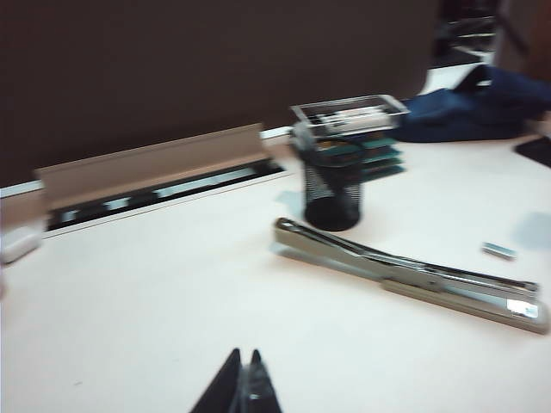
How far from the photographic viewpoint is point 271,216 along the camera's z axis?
1.826 feet

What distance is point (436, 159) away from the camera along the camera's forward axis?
0.673m

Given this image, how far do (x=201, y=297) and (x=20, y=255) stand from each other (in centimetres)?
26.1

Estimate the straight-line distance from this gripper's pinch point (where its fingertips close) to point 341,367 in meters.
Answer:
0.286

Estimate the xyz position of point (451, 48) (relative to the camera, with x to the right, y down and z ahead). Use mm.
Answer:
(552, -522, 1288)

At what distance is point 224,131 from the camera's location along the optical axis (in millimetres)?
687

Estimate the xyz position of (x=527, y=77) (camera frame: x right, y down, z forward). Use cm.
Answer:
(44.7, -23.8, 71.8)

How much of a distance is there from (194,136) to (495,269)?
0.494 metres

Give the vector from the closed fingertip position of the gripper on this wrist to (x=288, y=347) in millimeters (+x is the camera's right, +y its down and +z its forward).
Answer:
(15, 95, 278)

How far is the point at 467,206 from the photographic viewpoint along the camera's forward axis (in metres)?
0.553

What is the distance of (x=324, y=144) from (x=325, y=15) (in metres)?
0.242

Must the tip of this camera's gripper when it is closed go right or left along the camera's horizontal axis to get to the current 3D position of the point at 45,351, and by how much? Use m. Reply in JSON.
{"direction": "left", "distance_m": 0.223}

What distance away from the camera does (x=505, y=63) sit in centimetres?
86.7

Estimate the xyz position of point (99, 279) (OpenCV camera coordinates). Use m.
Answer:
(-0.218, 0.085, 0.466)

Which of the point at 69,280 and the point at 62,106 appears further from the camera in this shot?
the point at 62,106

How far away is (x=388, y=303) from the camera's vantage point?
41.2 centimetres

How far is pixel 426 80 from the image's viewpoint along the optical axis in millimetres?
866

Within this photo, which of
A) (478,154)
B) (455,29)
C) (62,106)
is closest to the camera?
(62,106)

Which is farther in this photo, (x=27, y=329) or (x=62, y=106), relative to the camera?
(x=62, y=106)

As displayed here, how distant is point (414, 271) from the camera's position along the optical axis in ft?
1.344

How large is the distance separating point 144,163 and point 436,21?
2.108ft

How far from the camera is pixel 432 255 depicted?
46.9 cm

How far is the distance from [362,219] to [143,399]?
33.8 centimetres

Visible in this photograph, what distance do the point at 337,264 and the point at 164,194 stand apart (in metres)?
0.312

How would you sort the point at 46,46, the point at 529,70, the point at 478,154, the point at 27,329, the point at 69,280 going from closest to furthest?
the point at 27,329
the point at 69,280
the point at 46,46
the point at 478,154
the point at 529,70

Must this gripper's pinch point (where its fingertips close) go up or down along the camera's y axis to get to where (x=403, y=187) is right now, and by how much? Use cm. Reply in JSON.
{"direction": "up", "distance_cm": 7.0}

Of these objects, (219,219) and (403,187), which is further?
(403,187)
